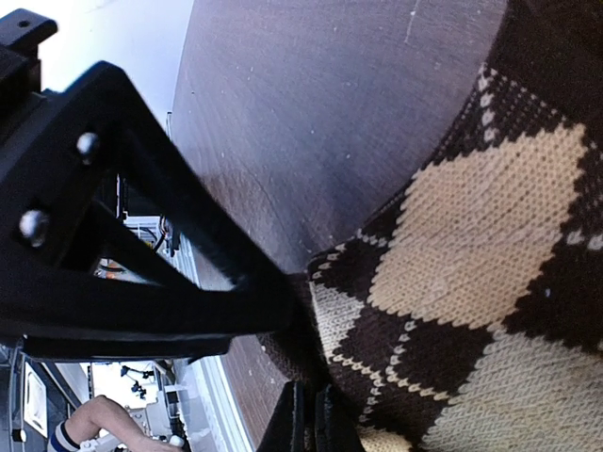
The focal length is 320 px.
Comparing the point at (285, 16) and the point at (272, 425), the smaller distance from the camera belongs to the point at (272, 425).
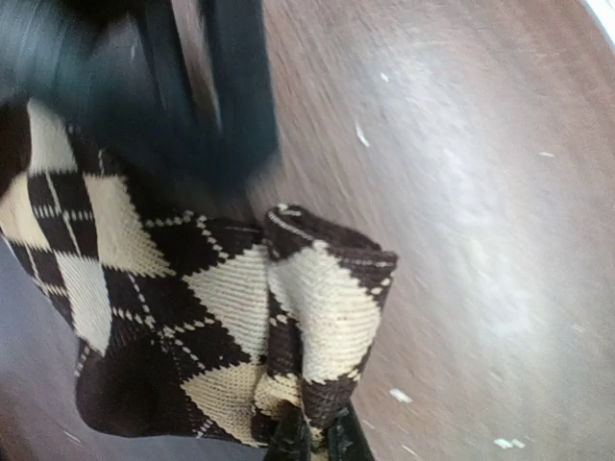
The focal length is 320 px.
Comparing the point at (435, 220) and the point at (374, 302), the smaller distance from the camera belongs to the point at (374, 302).
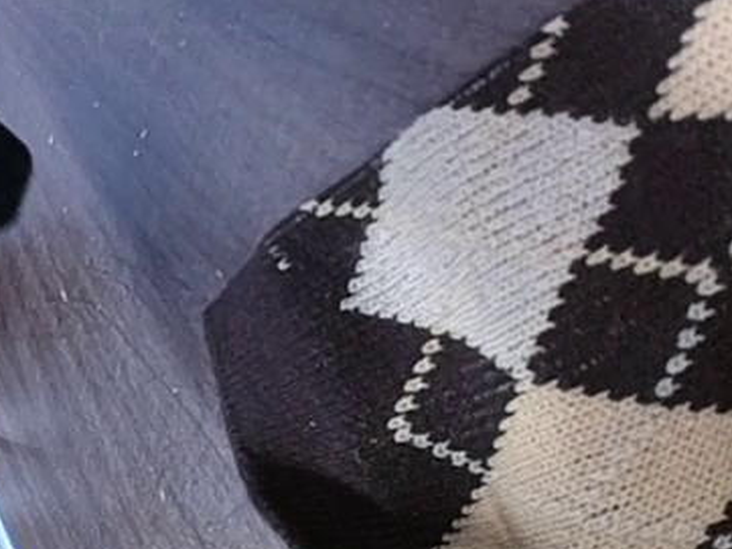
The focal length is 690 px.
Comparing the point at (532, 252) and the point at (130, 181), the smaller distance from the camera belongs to the point at (532, 252).
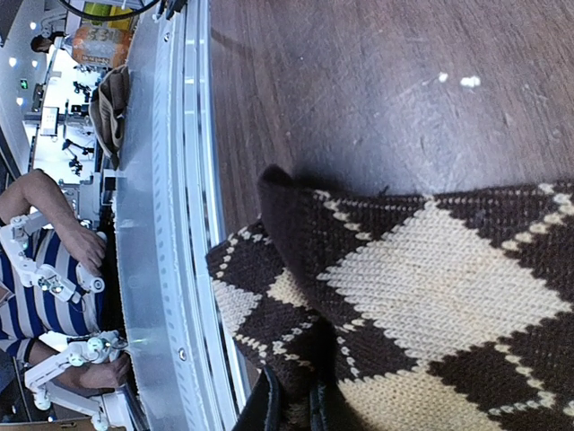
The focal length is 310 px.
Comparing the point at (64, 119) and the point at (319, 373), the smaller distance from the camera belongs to the point at (319, 373).
